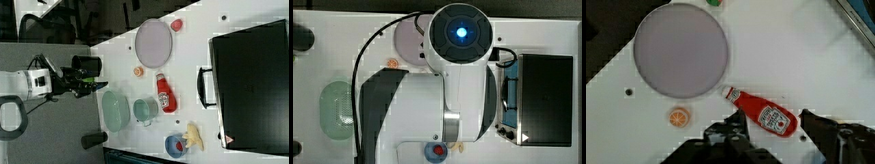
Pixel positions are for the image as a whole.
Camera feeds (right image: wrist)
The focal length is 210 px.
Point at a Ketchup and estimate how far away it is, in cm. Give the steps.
Location: (760, 111)
Opposite edges: (728, 93), (795, 129)
Apparent span = sqrt((795 - 728)^2 + (129 - 93)^2) = 76 px
Actual span ≈ 18.7 cm
Distance = focal length * actual span / apparent span = 210 * 18.7 / 76 = 51.7 cm
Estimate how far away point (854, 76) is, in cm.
57.6
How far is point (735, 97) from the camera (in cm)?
54.1
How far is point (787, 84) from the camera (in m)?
0.566
